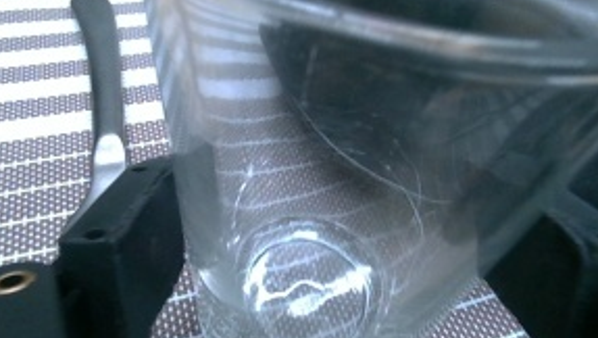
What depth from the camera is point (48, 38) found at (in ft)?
0.654

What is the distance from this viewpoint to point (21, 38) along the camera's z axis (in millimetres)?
197

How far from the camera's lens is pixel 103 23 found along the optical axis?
0.205m

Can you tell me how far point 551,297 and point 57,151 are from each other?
6.07 inches

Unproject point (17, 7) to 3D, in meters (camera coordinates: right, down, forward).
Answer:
(-0.137, -0.079, 0.212)

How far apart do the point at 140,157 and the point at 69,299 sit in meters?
0.101

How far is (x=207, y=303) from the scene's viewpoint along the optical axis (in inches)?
3.76

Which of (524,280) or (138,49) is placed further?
(138,49)

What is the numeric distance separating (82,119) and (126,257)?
0.118 meters

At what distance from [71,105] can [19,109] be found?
0.019 metres

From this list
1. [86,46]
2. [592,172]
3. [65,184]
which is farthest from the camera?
[86,46]

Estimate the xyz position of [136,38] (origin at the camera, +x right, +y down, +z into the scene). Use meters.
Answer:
(-0.076, -0.061, 0.207)

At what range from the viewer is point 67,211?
0.468 ft

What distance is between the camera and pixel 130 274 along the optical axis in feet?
0.235

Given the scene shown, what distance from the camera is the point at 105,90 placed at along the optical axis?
0.579 ft

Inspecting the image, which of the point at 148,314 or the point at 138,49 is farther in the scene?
the point at 138,49

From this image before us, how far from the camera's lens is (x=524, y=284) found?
0.082 meters

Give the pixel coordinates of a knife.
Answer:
(105,107)

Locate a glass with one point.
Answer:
(382,170)
